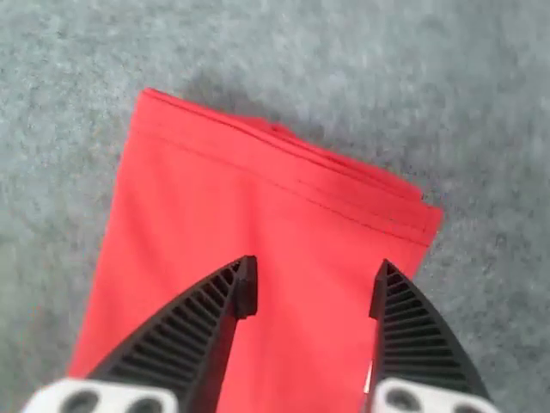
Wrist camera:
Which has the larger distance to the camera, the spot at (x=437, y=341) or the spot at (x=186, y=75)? The spot at (x=186, y=75).
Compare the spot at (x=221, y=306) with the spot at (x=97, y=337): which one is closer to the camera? The spot at (x=221, y=306).
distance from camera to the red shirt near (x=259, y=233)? 19.3 cm.
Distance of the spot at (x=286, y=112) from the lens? 20.6 cm.
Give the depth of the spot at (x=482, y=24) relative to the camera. 19.8 cm.
